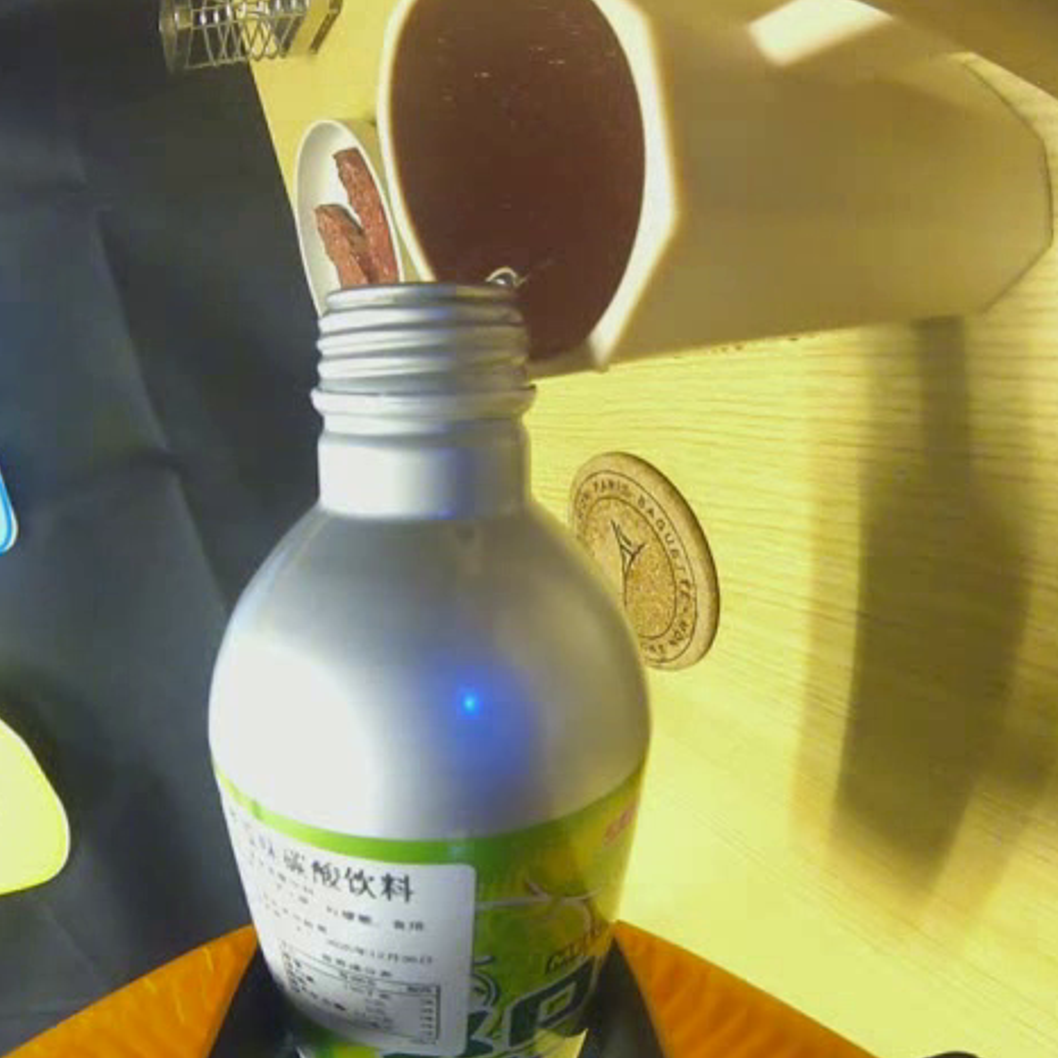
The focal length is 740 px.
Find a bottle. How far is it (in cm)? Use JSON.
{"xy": [425, 686], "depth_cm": 8.3}
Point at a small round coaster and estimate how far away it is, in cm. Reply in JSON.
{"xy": [636, 527], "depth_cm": 30.9}
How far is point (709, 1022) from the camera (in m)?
0.101
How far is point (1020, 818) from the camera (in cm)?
17.3
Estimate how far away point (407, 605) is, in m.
0.085
